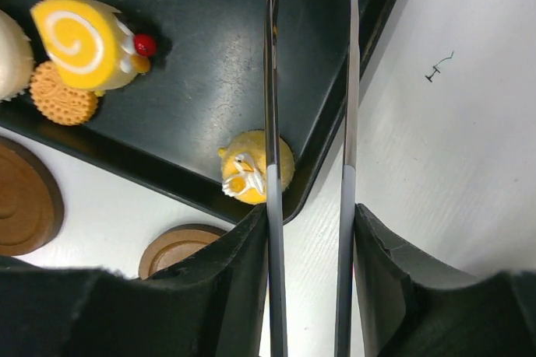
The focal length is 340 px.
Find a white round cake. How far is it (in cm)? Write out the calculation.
Location: (9, 61)
Edges: (9, 17), (9, 98)
Apparent size = 98 - 17 = 81 px
Actual size ≈ 5.5 cm
Distance from the camera = focal length * actual size / apparent size = 340 * 5.5 / 81 = 23.1 cm
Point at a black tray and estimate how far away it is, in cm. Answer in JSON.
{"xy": [168, 119], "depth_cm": 26.0}
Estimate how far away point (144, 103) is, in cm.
25.8
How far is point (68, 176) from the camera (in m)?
0.284
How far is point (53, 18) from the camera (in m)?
0.211
